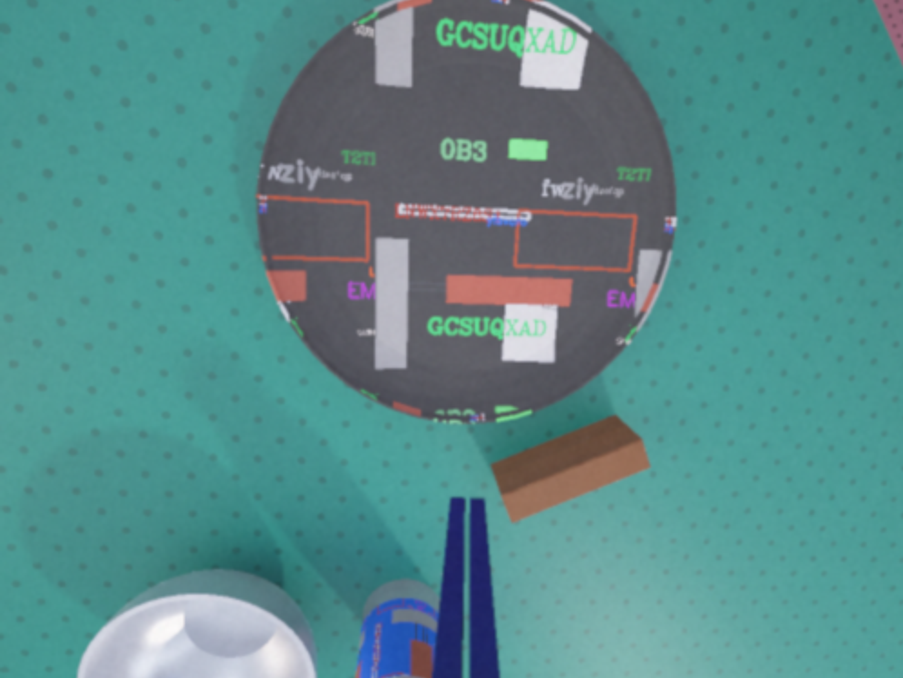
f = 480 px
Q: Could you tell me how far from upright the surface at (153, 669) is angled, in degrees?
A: About 43 deg
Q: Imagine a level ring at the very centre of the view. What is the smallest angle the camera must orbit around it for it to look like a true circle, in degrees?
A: About 14 deg
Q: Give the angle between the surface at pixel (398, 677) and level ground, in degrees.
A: About 90 deg
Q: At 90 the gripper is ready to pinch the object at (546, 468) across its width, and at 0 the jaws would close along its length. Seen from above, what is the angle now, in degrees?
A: About 21 deg
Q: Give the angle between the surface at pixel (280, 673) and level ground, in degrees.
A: About 45 deg
